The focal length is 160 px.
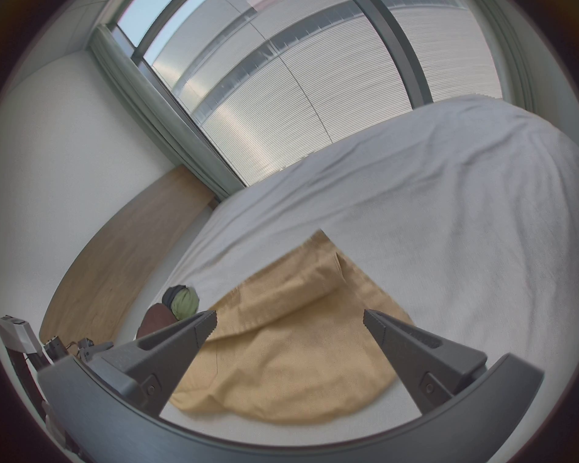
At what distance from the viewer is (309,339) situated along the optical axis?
0.575ft

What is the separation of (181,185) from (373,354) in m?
1.35

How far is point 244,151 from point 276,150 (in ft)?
0.81

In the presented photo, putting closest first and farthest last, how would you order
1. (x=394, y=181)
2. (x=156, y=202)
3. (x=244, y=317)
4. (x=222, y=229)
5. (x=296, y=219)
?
(x=244, y=317) → (x=394, y=181) → (x=296, y=219) → (x=222, y=229) → (x=156, y=202)

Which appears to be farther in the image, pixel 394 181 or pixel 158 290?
pixel 158 290

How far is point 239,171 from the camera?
1177 millimetres

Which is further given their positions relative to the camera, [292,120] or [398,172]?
[292,120]

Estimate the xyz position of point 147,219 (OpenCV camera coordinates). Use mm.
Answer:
(-871, -77, 764)

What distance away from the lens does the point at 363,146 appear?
0.54 meters

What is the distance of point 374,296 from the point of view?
0.17 m

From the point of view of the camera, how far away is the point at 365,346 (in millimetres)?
136

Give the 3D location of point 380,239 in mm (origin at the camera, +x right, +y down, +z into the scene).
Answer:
(145, 13, 232)

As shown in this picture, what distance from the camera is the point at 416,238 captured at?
0.637ft

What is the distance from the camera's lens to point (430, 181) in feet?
0.78

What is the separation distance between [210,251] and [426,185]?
0.73m

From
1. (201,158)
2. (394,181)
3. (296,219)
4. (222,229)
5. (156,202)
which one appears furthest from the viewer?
(201,158)

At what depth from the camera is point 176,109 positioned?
84.1 centimetres

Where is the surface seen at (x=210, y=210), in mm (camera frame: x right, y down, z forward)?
(-649, -171, 1223)

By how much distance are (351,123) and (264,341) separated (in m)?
1.14

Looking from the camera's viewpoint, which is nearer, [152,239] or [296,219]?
[296,219]

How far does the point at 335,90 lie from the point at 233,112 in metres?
0.67

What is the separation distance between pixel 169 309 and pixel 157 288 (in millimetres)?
508

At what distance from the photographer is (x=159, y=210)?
2.778 ft
